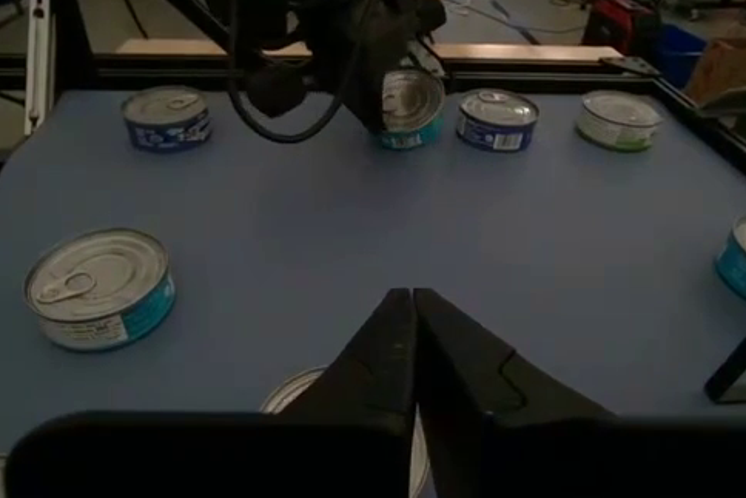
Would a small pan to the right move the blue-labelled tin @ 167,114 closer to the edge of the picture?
yes

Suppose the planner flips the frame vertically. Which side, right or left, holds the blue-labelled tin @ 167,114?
left

